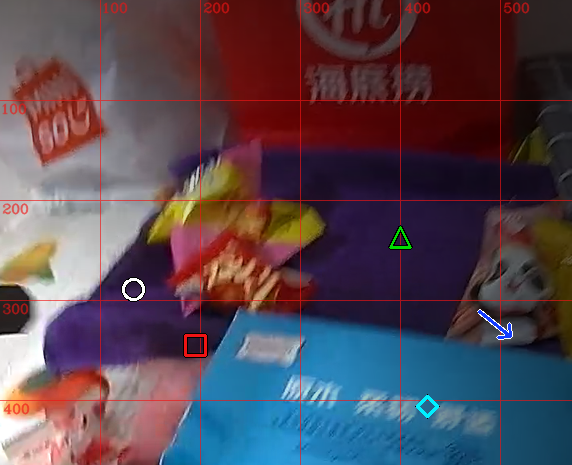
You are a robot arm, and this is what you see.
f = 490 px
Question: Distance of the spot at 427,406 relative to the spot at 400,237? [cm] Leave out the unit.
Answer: 19.1

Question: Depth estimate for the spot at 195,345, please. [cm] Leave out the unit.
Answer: 25.5

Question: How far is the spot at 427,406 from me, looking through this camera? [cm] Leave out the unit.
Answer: 16.2

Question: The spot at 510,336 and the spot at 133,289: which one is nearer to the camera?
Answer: spot at 510,336

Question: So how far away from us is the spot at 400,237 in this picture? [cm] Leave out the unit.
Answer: 34.2

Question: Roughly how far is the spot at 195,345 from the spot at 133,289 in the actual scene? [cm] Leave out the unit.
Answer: 7.8

